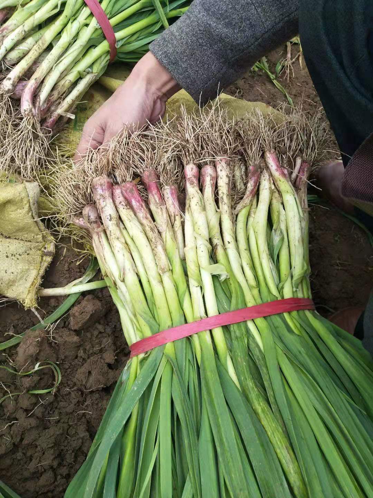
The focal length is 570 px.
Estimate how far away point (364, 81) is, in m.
0.698
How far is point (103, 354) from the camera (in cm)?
91.3
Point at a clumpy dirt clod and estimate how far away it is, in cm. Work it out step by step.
Position in the image: (87, 312)
Opposite edges: (71, 324), (104, 302)
Apparent span = √((104 - 71)² + (324 - 302)²) = 40 px
Physical span ≈ 6.5 cm
Distance from the camera = focal length × physical span / apparent span = 570 × 6.5 / 40 = 92.6 cm
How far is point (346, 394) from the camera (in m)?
0.749
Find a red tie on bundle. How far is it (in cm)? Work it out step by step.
Position in the image: (220, 322)
Opposite edges: (129, 348), (311, 300)
Apparent span = √((311 - 129)² + (348 - 300)²) = 188 px
Physical span ≈ 26.1 cm
Distance from the camera = focal length × physical span / apparent span = 570 × 26.1 / 188 = 79.1 cm
